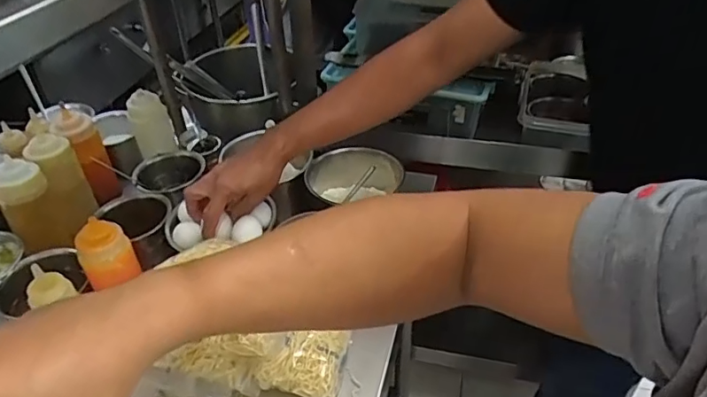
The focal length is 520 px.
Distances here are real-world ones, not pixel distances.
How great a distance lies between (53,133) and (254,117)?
349mm

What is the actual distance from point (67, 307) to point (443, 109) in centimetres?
76.8

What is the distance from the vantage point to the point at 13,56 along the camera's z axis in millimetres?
1405

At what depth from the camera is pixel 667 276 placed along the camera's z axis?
0.260 meters

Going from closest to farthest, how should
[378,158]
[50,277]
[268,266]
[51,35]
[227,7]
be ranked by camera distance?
[268,266], [50,277], [378,158], [51,35], [227,7]

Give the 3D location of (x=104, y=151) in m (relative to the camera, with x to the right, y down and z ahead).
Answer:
(-0.444, -0.085, 0.930)

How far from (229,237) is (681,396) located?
0.561 m

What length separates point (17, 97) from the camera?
150.6 cm

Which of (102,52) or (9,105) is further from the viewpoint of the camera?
(102,52)

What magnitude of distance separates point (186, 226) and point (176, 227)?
0.56 inches

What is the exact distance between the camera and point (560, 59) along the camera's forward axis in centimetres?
121.7

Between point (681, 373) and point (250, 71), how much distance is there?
1105 millimetres

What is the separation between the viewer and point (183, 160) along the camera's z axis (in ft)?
2.962

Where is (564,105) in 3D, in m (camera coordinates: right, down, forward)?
(0.420, -0.186, 1.036)

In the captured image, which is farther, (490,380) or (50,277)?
(490,380)

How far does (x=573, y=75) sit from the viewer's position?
112.6cm

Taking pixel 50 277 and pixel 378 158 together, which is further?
pixel 378 158

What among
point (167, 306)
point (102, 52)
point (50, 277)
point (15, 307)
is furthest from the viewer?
point (102, 52)

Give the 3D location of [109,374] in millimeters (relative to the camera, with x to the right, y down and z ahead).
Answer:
(-127, 92, 271)

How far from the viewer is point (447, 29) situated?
0.680 m

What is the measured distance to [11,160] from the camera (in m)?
0.756

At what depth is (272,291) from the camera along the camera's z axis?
0.317 metres

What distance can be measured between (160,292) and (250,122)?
2.597ft
